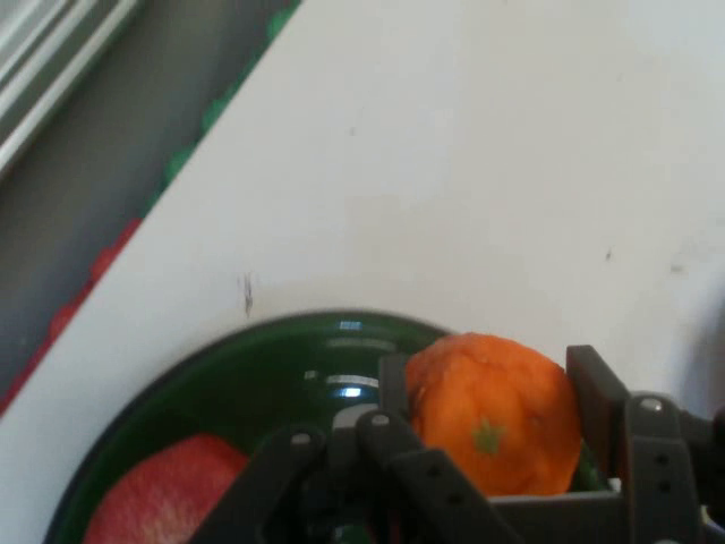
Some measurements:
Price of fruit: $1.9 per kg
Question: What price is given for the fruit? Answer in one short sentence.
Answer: The fruit costs $1.9 per kg.

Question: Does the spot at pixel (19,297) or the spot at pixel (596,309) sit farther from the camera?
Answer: My answer is the spot at pixel (19,297).

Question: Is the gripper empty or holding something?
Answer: Holding something

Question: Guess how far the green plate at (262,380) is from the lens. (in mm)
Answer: Its depth is about 282 millimeters.

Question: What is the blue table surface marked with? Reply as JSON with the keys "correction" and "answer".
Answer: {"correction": "The table surface is white, not blue.", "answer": "A few small dark marks"}

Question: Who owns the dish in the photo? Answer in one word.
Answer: Unknown

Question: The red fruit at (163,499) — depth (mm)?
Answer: 227 millimeters.

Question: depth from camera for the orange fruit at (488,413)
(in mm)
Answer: The orange fruit at (488,413) sits about 165 millimeters away.

